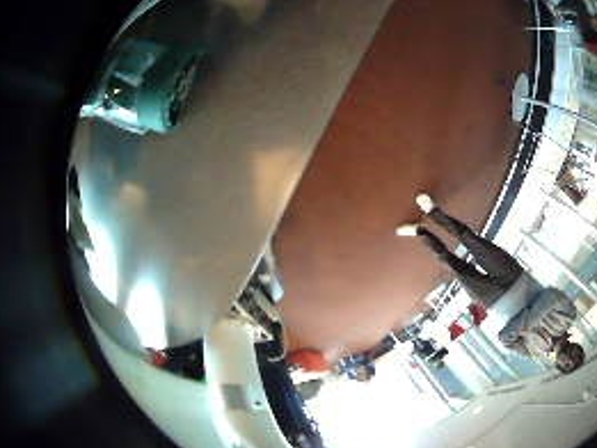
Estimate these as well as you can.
Query: How much distance separates the camera from pixel (243, 124)? Report lengths in cm.
Result: Estimated at 6.6 centimetres.
Query: Work out how far pixel (378, 177) is from the camera's viewpoint. Report lengths in cm.
Result: Its depth is about 95.4 centimetres.
Query: Can you tell how far pixel (428, 277) is from the camera? Report lengths in cm.
Result: The depth is 213.2 centimetres.
Query: Give me the range from the camera to pixel (483, 264). Report lengths in cm.
Result: Close to 65.6 centimetres.
